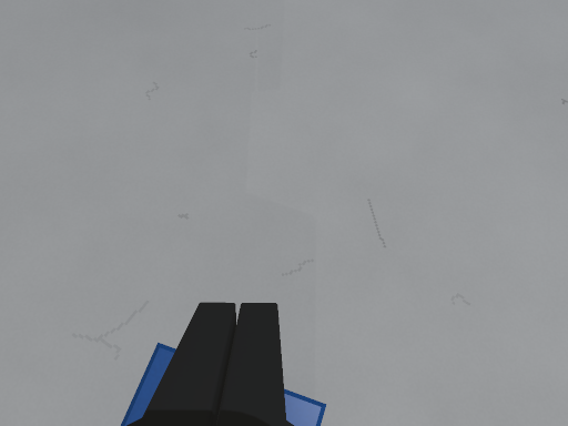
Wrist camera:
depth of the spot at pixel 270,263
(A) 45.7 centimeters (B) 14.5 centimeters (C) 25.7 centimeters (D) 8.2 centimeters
(B)
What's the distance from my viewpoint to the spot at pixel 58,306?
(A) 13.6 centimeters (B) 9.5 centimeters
(A)
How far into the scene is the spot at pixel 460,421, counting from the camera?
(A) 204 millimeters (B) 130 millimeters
(B)
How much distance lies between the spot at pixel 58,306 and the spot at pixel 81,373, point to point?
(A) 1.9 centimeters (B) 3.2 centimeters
(A)
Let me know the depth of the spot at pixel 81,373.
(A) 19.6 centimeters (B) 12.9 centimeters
(B)
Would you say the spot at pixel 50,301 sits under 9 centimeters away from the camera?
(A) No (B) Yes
(A)
